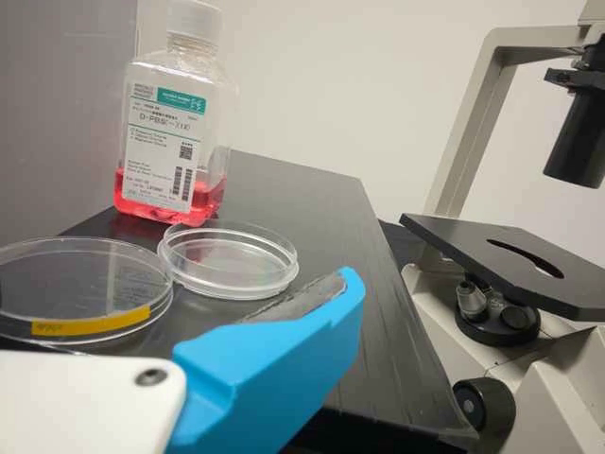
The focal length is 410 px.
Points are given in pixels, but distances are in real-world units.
How distant is the spot at pixel (208, 325) from the spot at pixel (355, 258)? Answer: 170 mm
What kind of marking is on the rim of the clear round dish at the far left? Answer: It has a strip of yellow tape with dark handwriting on it.
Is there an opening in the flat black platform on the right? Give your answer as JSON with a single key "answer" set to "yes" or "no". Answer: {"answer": "yes"}
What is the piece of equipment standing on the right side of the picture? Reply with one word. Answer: Microscope
